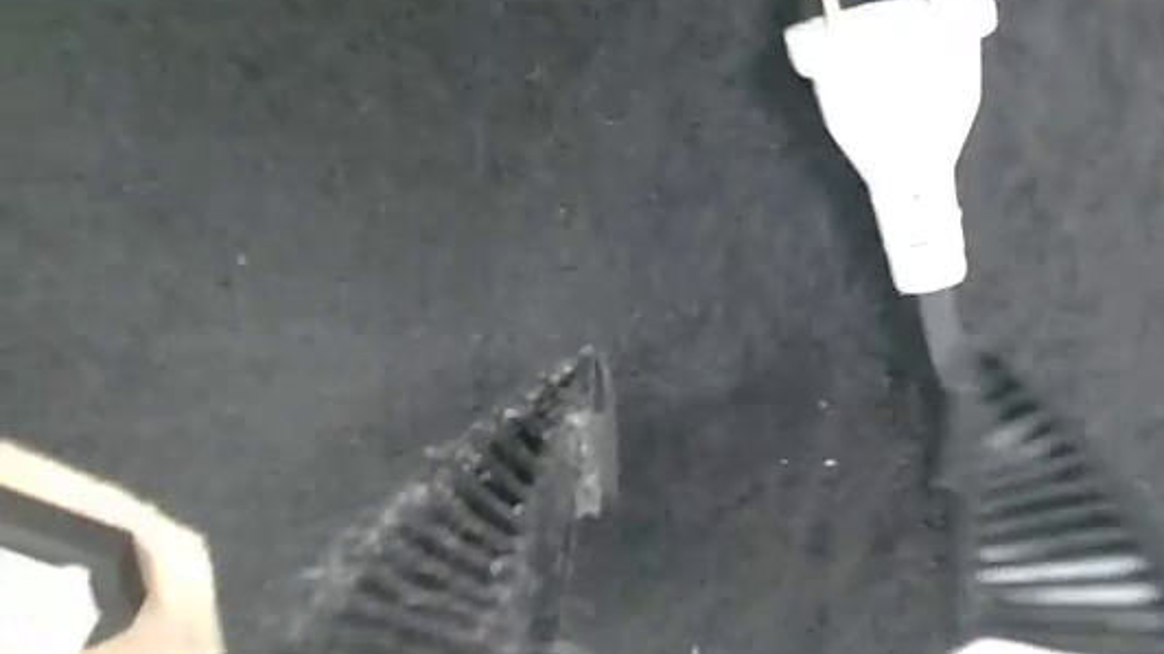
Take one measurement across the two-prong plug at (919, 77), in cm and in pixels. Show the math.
True span ≈ 2.1 cm
Edges: (825, 121), (980, 49)
Span in the image = √((980 - 825)² + (121 - 49)²) = 171 px
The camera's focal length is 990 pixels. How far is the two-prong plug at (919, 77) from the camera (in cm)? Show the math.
Depth = focal length × true span / span in the image = 990 × 2.1 / 171 = 12.2 cm
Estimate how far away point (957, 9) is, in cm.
12.0
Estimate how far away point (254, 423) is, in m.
0.139
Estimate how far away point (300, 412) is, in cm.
13.9
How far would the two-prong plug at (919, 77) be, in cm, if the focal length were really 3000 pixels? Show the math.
Depth = focal length × true span / span in the image = 3000 × 2.1 / 171 = 36.8 cm
